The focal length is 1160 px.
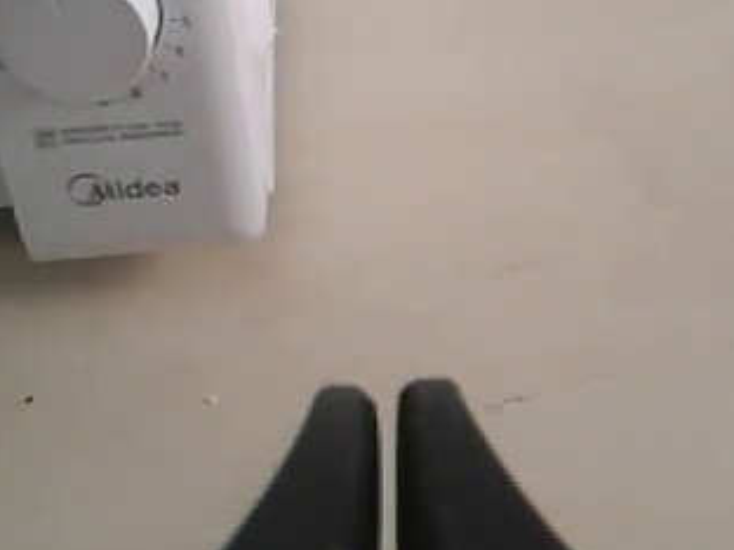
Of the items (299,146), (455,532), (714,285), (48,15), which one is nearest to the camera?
(455,532)

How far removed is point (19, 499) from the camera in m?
0.346

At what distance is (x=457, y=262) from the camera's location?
1.349 ft

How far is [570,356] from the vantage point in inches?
14.61

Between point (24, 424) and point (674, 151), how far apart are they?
0.259 metres

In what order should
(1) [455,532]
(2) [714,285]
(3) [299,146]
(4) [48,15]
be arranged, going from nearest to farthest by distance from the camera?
1. (1) [455,532]
2. (4) [48,15]
3. (2) [714,285]
4. (3) [299,146]

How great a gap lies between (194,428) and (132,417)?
0.021 meters

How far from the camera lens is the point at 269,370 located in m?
0.377

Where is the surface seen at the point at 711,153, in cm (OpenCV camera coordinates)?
(13.4, -4.7, 44.9)

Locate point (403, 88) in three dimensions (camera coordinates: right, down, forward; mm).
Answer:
(16, -82, 504)

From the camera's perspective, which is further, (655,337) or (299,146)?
(299,146)

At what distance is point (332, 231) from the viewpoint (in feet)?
1.410

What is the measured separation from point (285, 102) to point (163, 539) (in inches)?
8.94

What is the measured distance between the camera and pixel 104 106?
0.354m

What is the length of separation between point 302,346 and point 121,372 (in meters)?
0.059

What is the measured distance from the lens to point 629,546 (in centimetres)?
31.7

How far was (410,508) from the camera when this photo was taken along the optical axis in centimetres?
9.6

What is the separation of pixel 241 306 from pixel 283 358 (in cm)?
3.1

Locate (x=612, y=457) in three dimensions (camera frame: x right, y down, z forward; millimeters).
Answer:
(71, 52, 340)

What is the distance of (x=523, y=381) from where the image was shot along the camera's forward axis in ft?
1.197

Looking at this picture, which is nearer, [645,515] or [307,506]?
[307,506]

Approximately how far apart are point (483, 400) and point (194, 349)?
3.84 inches

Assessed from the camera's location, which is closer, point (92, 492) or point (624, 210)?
point (92, 492)
